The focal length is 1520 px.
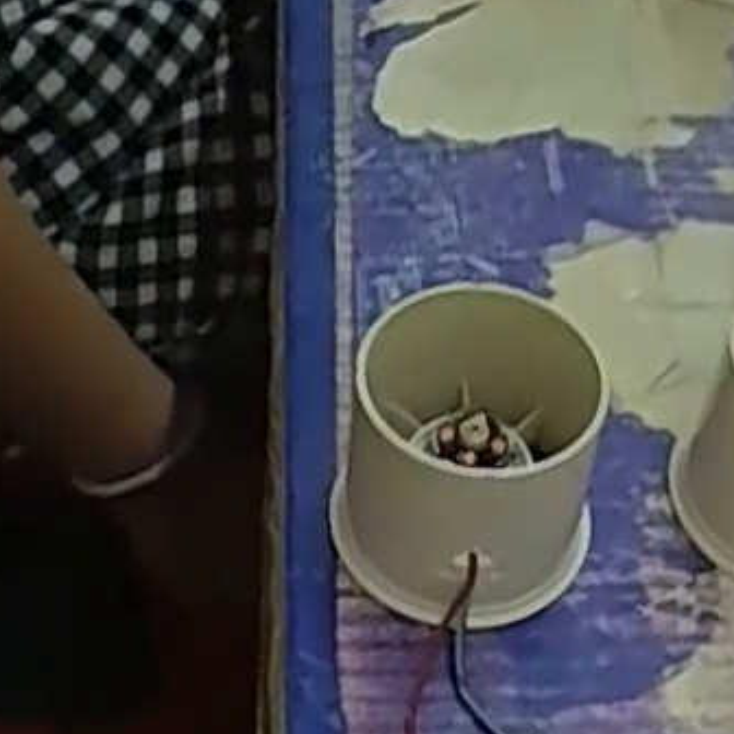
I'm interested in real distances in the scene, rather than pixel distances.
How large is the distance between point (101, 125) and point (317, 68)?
0.15 m

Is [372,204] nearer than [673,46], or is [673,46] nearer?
[372,204]

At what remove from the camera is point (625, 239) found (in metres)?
0.40

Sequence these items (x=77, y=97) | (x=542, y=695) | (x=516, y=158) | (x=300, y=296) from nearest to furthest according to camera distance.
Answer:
1. (x=542, y=695)
2. (x=300, y=296)
3. (x=516, y=158)
4. (x=77, y=97)

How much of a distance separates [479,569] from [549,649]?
25 millimetres

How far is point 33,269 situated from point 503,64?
0.733 feet

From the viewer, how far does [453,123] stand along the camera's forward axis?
431 millimetres

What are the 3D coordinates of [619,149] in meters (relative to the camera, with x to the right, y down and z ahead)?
(0.071, -0.061, 0.427)

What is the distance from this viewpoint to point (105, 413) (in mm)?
617

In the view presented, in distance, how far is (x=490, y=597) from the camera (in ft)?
1.04

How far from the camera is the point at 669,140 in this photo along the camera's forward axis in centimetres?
43.1

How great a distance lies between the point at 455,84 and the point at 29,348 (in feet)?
0.81

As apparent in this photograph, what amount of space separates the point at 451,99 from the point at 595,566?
0.528 ft

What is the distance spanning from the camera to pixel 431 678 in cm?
31.3

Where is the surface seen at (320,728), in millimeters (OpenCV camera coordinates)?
(-9, 72, 305)

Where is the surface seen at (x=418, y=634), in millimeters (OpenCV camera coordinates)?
(11, 56, 319)

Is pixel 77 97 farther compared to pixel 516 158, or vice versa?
pixel 77 97

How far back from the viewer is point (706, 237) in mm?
405

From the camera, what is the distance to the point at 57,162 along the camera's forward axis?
22.45 inches

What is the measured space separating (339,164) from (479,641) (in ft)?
0.50

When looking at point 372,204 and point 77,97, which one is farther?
point 77,97

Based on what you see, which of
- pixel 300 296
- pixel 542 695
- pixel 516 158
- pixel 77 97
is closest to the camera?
pixel 542 695

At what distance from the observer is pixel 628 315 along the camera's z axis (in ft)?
1.24
